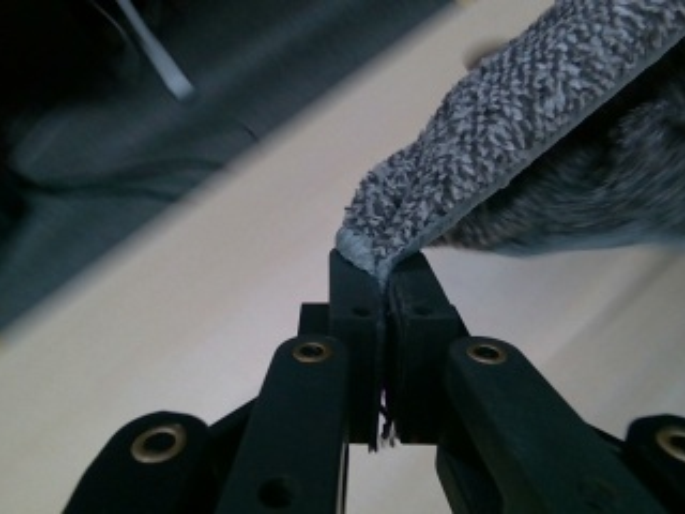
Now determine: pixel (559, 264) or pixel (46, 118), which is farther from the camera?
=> Out of pixel (559, 264) and pixel (46, 118), the one further from the camera is pixel (46, 118).
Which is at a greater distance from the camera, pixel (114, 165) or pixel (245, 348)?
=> Comparing how far pixel (114, 165) and pixel (245, 348) are from the camera, the farther is pixel (114, 165).
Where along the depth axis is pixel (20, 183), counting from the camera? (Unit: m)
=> The z-distance from the camera to pixel (20, 183) is 1.56m.
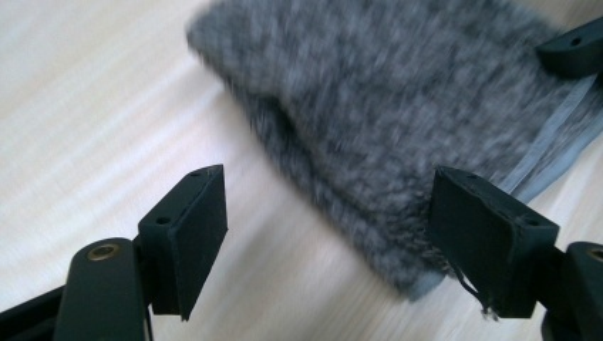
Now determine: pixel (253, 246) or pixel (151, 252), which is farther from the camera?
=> Out of pixel (253, 246) and pixel (151, 252), the one further from the camera is pixel (253, 246).
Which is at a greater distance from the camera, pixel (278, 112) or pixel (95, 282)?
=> Comparing how far pixel (278, 112) and pixel (95, 282) are from the camera, the farther is pixel (278, 112).
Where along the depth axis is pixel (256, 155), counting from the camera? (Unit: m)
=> The z-distance from the camera to pixel (256, 155) is 0.13m.
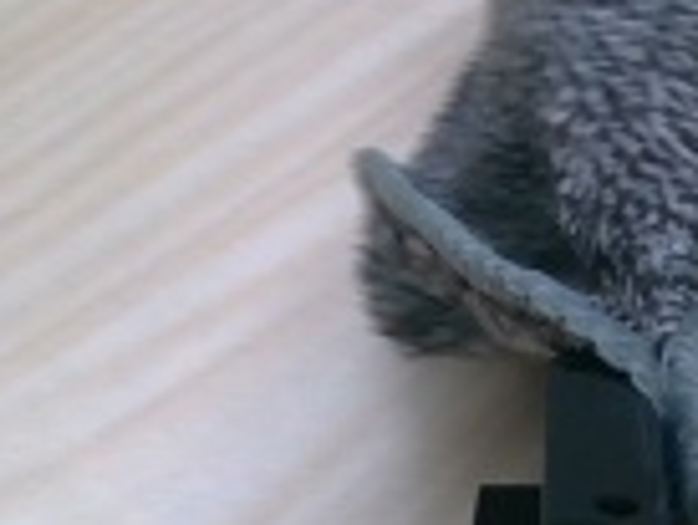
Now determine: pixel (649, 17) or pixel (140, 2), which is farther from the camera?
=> Out of pixel (649, 17) and pixel (140, 2), the one further from the camera is pixel (140, 2).
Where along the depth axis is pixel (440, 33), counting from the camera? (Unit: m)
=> The z-distance from the camera to pixel (440, 33) is 0.21m.
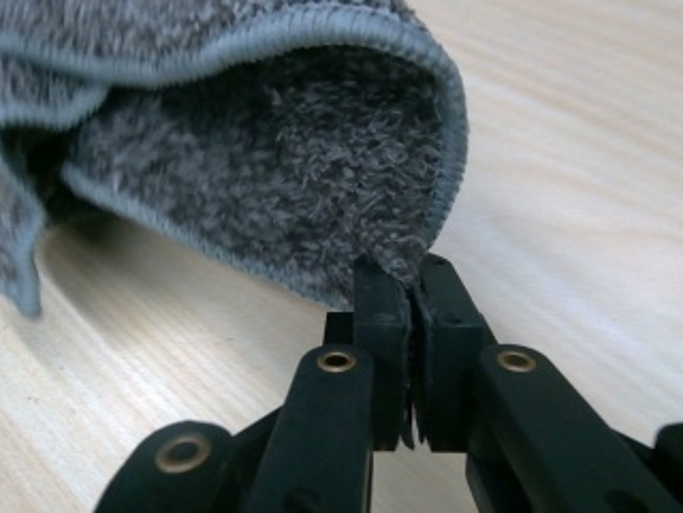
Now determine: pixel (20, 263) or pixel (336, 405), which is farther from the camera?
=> Out of pixel (20, 263) and pixel (336, 405), the one further from the camera is pixel (20, 263).
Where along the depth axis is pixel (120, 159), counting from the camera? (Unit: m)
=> The z-distance from the camera to pixel (120, 159) is 0.11m.
